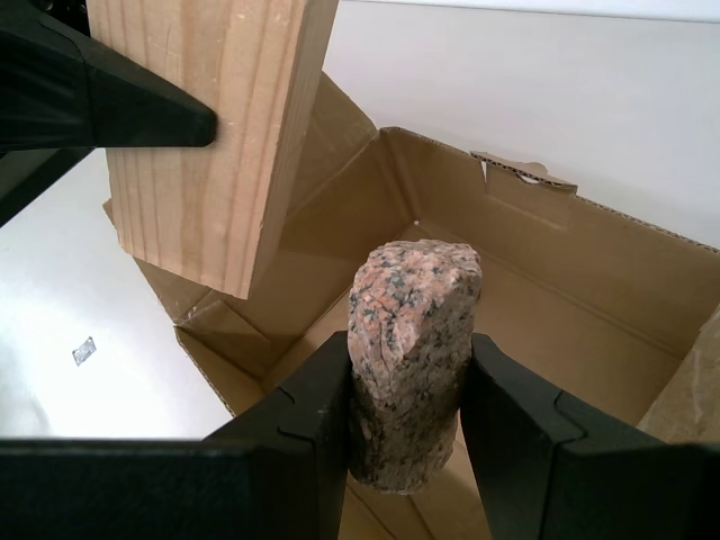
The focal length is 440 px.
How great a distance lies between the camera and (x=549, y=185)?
0.24 metres

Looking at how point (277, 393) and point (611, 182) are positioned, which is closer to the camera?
point (277, 393)

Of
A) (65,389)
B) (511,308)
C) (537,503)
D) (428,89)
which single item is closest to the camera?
(537,503)

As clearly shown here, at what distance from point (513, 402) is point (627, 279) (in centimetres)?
21.9

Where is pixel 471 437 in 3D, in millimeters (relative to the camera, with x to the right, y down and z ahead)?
(21, 34, 90)

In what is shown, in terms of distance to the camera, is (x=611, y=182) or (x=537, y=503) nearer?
(x=537, y=503)

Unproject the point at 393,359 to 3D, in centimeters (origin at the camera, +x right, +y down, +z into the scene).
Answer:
(0.5, 1.7, 8.5)

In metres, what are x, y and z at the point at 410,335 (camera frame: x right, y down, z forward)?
(0.008, 0.012, 0.084)

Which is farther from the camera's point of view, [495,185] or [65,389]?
[65,389]

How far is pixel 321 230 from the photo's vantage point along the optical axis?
318 millimetres

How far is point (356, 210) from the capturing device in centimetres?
32.4

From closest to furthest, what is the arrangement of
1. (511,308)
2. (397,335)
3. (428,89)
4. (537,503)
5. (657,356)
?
(537,503)
(397,335)
(657,356)
(511,308)
(428,89)

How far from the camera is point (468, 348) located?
91 millimetres

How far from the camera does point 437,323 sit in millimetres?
86

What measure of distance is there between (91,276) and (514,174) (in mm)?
483

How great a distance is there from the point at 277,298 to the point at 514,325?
0.17 meters

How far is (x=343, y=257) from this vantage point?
346 mm

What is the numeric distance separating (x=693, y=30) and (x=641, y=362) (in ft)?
1.10

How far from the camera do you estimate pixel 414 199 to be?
34.4 centimetres

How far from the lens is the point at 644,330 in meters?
0.27

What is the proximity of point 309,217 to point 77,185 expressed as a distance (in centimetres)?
53.2

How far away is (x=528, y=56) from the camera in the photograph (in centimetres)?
46.1

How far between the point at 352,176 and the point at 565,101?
0.784 feet
